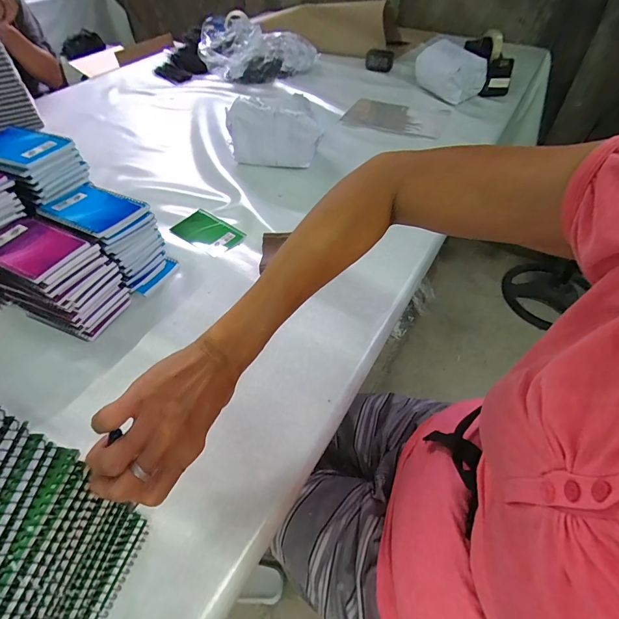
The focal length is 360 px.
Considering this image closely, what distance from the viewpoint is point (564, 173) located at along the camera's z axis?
23.6 centimetres

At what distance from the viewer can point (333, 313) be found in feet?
1.742

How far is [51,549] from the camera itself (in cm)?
24.0

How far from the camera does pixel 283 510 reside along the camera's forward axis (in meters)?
0.371

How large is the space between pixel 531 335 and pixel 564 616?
1.622 m

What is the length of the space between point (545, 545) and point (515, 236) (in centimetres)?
20.6

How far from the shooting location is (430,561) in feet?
1.176

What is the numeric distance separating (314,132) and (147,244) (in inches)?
16.25

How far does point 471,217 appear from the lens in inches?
11.16

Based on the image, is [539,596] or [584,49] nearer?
[539,596]

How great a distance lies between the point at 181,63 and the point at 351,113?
68.5 cm

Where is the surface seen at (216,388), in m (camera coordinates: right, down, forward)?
(-0.076, 0.064, 0.295)

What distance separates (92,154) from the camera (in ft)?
3.042

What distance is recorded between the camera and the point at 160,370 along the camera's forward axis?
0.279 m

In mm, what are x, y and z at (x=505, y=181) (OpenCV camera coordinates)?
(141, -92, 259)

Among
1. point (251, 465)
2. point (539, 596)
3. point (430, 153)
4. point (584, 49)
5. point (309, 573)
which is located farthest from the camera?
point (584, 49)

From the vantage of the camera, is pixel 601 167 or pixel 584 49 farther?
pixel 584 49

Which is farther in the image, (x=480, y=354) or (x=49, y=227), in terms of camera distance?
(x=480, y=354)

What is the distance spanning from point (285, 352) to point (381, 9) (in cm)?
116.8

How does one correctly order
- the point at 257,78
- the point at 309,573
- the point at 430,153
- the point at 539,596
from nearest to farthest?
the point at 539,596, the point at 430,153, the point at 309,573, the point at 257,78

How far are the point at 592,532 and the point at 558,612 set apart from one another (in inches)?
1.92

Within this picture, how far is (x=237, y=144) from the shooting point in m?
0.820

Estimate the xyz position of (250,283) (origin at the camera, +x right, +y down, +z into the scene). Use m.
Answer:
(-0.095, -0.041, 0.581)
